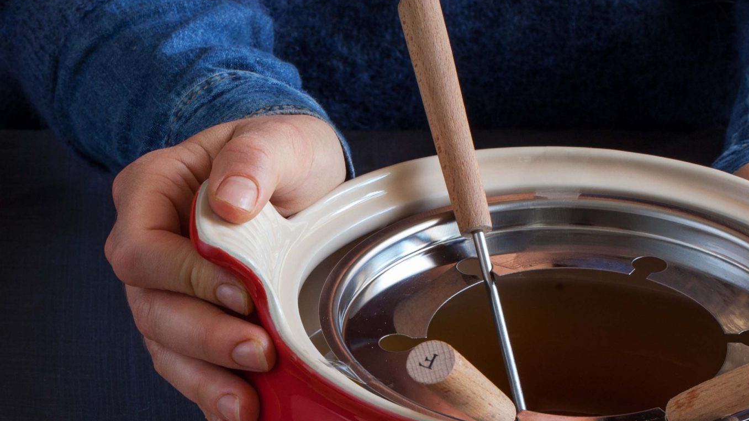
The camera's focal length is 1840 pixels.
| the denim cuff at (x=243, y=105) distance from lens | 75.6 cm |
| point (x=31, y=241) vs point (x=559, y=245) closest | point (x=559, y=245) |
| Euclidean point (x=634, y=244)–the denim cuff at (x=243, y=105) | 19.5 cm |
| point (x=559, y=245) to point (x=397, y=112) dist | 40.2 cm |
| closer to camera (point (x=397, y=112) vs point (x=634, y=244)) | point (x=634, y=244) |
